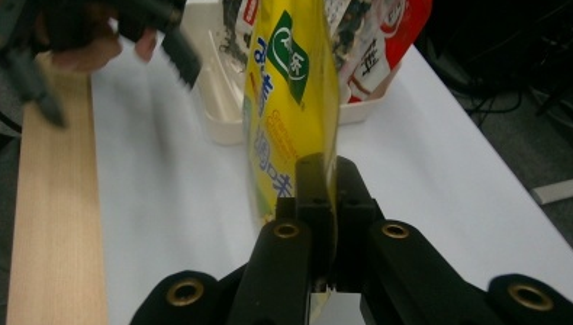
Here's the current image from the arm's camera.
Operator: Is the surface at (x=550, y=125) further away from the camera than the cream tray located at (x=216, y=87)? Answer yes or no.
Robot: yes
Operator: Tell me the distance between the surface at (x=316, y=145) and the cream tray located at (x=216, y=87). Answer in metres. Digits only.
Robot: 0.323
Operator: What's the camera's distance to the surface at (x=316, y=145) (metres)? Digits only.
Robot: 0.101
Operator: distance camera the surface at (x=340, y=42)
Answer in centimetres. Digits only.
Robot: 30.2
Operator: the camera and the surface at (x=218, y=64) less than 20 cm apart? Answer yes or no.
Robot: no
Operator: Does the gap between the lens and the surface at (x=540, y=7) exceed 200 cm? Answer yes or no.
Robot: no
